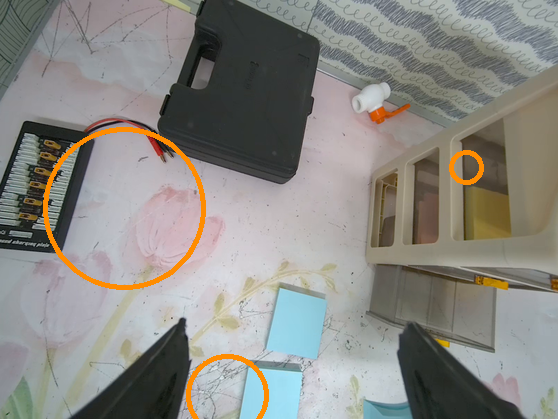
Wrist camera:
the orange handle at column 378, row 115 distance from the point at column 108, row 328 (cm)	51
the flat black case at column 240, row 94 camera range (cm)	32
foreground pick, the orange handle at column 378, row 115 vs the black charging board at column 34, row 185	black charging board
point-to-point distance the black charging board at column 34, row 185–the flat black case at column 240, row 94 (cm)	27
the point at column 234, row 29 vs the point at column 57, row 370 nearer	point at column 57, row 370
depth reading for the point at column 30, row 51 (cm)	34
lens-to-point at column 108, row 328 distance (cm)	30
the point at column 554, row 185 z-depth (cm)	17
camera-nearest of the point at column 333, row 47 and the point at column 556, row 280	point at column 556, row 280
